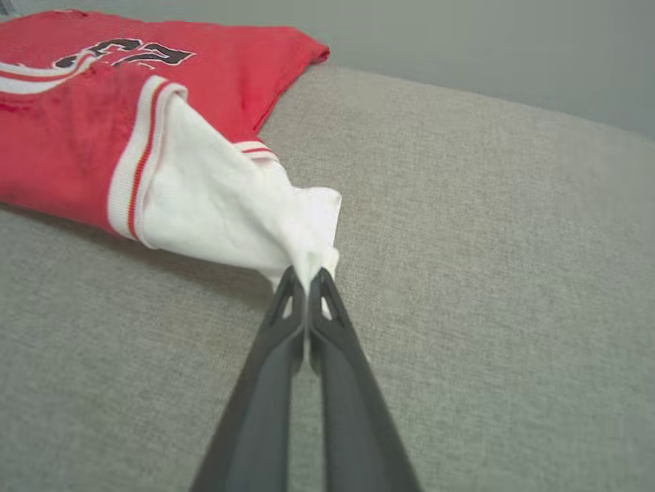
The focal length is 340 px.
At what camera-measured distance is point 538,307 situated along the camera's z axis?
174mm

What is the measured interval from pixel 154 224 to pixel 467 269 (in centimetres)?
15.1

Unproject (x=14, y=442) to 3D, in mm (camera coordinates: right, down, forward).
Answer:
(-117, 74, 111)

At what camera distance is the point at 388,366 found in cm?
14.5

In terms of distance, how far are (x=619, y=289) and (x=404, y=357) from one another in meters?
0.132

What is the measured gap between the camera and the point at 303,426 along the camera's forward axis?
4.95 inches

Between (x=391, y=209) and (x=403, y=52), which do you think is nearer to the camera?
(x=391, y=209)

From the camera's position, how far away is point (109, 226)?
131 mm

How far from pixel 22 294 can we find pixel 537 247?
266 mm

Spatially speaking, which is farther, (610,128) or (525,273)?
(610,128)

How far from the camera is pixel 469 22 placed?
425 mm

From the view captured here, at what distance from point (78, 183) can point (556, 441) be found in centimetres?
22.9

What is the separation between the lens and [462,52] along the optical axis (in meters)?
0.453

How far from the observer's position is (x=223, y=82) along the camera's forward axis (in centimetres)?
23.4

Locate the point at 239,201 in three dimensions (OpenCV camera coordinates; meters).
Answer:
(-0.032, -0.016, 0.120)

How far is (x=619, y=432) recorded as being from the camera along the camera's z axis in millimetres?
146

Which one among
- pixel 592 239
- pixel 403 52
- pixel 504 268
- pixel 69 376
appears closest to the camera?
pixel 69 376

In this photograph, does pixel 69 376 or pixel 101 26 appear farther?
pixel 101 26

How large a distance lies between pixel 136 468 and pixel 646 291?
26.1 cm

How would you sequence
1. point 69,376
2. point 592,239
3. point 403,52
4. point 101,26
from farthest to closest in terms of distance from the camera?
1. point 403,52
2. point 101,26
3. point 592,239
4. point 69,376

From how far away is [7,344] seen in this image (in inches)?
5.02

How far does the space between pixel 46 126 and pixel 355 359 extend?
19.1 cm

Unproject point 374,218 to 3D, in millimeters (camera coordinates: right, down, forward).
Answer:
(26, -15, 192)
